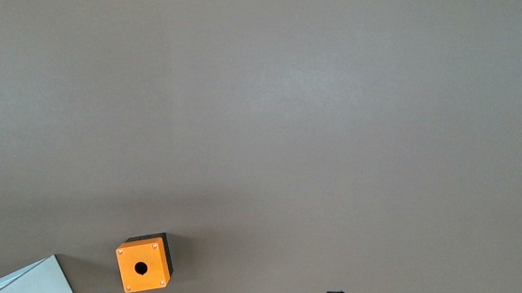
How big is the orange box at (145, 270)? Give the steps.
True size: about 8.7 cm
Edge pixels: (139, 237), (149, 289)
Size in the image = sqrt((149 - 139)^2 + (289 - 237)^2) = 53 px
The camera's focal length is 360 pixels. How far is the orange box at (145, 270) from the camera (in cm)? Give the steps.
Distance = focal length * true size / size in the image = 360 * 8.7 / 53 = 59.1 cm
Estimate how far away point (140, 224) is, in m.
0.653
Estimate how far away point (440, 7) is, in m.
0.606
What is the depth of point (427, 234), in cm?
64.7
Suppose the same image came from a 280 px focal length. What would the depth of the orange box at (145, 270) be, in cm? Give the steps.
Distance = focal length * true size / size in the image = 280 * 8.7 / 53 = 46.0 cm
